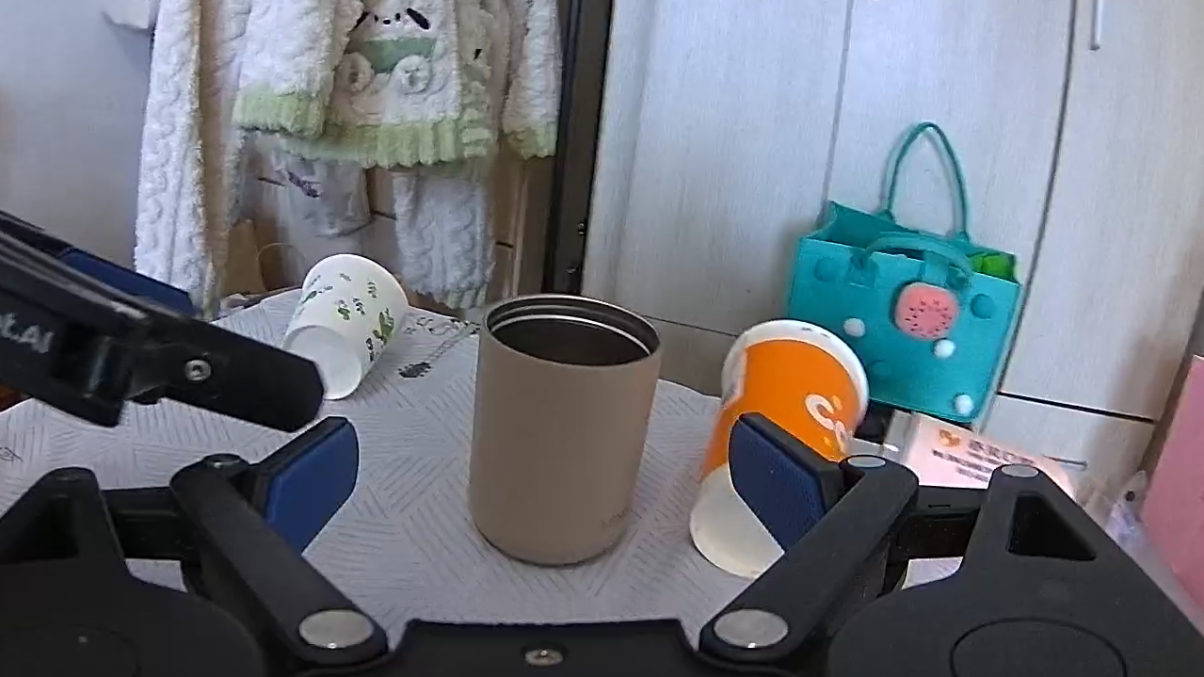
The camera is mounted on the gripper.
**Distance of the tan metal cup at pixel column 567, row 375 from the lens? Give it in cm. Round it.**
25 centimeters.

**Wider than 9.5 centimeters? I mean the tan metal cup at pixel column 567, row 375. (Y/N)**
N.

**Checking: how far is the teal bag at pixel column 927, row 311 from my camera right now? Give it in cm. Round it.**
72 centimeters.

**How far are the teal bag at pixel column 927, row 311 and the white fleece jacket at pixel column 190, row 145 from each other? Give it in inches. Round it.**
38 inches.

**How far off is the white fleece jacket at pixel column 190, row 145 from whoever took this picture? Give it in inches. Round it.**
34 inches.

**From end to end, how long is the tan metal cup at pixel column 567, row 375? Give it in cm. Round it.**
12 centimeters.

